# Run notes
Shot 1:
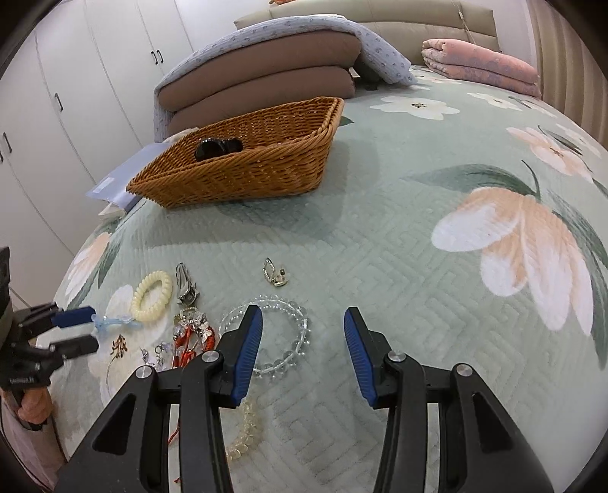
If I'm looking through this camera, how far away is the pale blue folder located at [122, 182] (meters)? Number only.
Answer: 0.381
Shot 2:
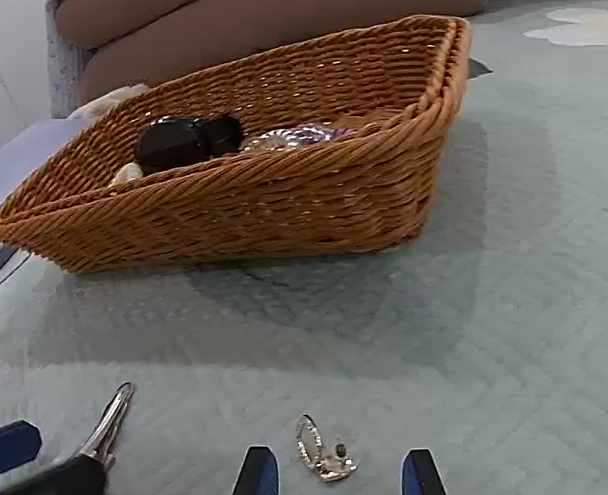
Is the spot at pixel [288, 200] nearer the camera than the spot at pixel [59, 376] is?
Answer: Yes
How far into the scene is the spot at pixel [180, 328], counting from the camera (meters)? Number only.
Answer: 0.221
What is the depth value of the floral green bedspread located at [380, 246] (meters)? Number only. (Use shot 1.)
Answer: 0.162
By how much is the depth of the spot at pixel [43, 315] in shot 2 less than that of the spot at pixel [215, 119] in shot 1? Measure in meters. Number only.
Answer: 0.284
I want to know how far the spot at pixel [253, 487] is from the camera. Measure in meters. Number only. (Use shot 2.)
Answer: 0.094
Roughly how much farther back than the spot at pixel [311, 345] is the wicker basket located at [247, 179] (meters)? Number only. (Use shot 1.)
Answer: 0.084
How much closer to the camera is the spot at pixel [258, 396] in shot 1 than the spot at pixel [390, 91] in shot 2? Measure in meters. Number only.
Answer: 0.198
